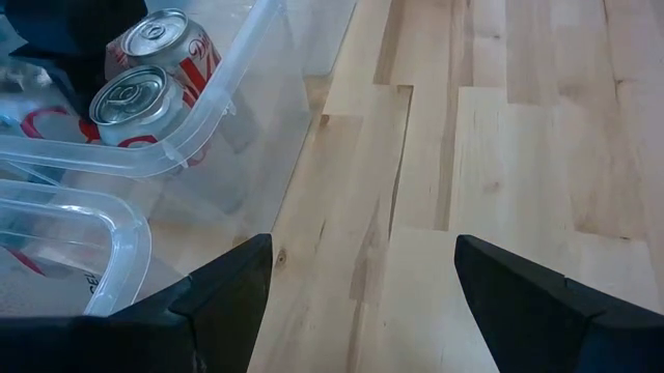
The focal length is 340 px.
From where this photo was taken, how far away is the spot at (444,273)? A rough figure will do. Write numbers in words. two hundred forty-five millimetres
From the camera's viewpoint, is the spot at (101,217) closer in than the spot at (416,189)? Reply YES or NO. YES
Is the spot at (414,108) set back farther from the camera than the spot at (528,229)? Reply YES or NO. YES
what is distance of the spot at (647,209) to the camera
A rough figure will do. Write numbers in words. two hundred forty millimetres
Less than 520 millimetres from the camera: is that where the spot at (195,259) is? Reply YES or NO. YES
